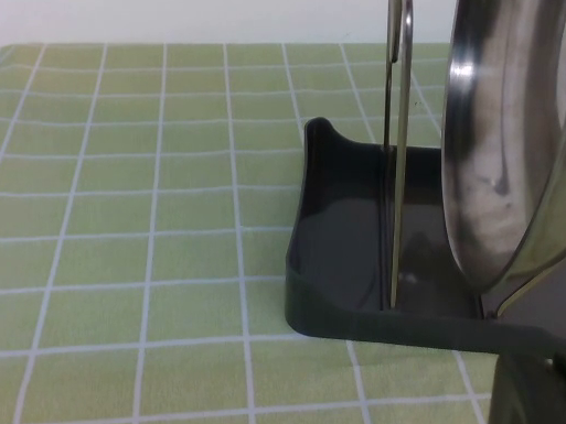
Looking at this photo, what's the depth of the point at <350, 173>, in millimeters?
It's about 444 millimeters away.
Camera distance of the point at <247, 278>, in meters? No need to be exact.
0.37 meters from the camera.
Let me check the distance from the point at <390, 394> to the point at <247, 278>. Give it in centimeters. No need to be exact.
Somewhere around 10 centimeters.
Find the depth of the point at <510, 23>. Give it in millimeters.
343 millimeters or so.
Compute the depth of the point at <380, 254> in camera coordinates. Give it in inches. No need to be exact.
Close to 15 inches.
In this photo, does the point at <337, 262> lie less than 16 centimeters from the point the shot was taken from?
no
